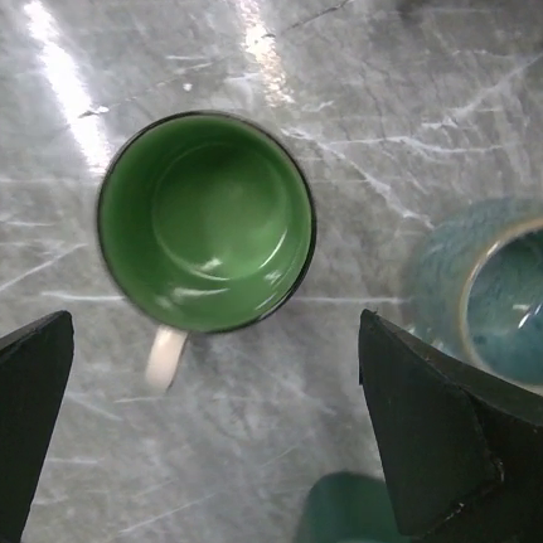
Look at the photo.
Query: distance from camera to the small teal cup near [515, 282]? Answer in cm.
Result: 31.7 cm
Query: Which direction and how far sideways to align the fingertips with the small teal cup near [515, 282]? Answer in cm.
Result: right by 18.9 cm
